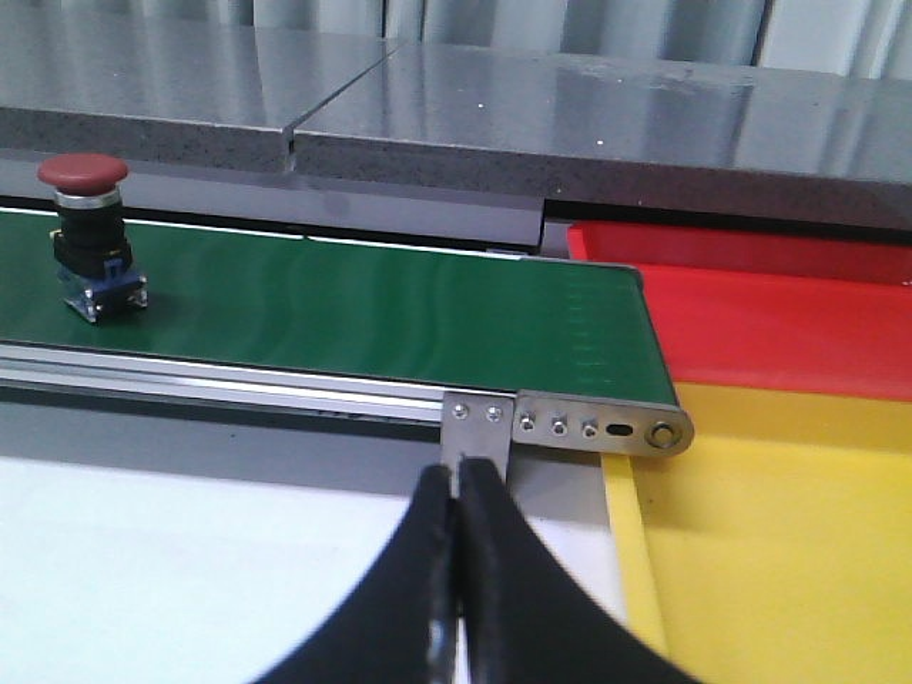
What's the sideways correction so the jaws line up with the yellow tray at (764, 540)? Report lengths in cm. Round it. Just the number. Positive means right. 14
how to center the jaws on the red button? left or right, up or down, how much
Report lengths in cm. Round it. Just the number. Use signs: + is right and down. [-17, -2]
Should the arm shift up or down, in the image from its camera, to be aimed at the yellow tray? down
